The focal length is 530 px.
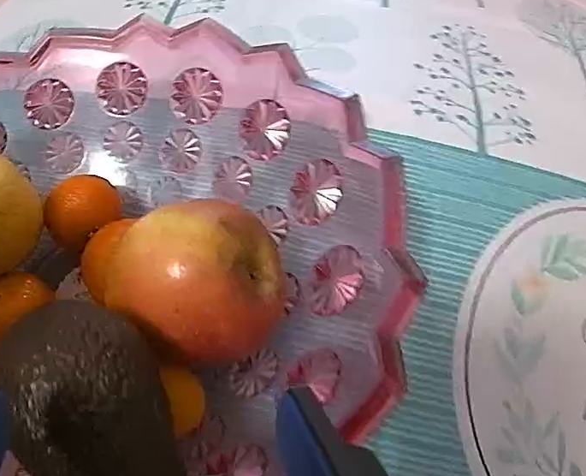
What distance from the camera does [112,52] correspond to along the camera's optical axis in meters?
0.26

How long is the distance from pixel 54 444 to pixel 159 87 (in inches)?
7.71

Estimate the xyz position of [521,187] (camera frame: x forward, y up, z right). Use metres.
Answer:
(0.290, 0.030, 0.138)

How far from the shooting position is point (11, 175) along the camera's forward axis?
199mm

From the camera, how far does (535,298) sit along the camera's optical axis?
0.832ft

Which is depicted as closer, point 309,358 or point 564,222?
point 309,358

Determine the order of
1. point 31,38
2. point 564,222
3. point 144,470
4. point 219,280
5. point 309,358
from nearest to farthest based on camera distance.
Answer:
point 144,470
point 219,280
point 309,358
point 564,222
point 31,38

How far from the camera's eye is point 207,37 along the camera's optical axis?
0.25 metres

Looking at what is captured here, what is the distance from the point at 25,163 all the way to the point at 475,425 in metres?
0.27

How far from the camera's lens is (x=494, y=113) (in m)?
0.32

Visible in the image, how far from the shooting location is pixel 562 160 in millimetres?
302

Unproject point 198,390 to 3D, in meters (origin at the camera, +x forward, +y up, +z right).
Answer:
(0.189, -0.058, -0.034)

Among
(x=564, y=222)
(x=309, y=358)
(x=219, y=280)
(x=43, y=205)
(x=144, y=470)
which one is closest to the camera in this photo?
(x=144, y=470)

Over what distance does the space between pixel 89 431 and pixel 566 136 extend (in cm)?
32.6

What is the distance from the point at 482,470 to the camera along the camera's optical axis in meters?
0.21

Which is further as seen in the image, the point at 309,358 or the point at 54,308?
the point at 309,358

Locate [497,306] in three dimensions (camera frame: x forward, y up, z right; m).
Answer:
(0.251, -0.032, 0.106)

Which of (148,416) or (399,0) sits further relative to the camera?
(399,0)

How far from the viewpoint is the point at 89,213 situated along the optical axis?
232 mm

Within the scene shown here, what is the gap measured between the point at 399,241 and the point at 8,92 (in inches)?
8.70

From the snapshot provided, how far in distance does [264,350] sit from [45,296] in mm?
103

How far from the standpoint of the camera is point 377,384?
6.30 inches

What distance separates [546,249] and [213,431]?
201 mm
